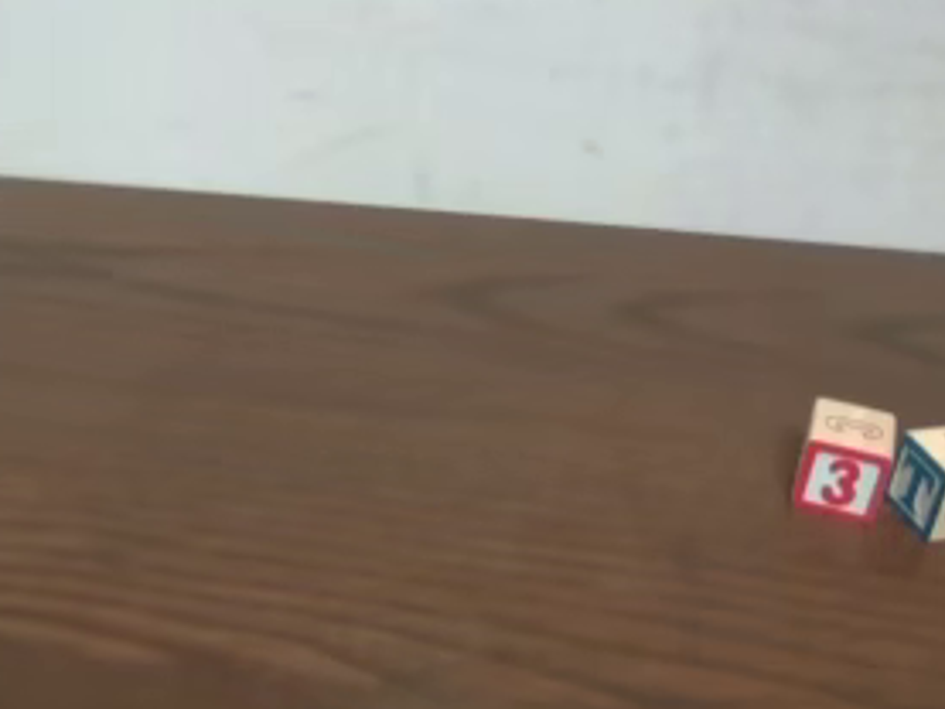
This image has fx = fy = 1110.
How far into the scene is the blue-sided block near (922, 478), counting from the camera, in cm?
38.2 cm
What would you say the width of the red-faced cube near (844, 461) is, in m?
0.029 m
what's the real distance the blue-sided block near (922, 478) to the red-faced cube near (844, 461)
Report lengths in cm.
2.7 cm
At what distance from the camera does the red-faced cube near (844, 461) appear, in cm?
38.5 cm
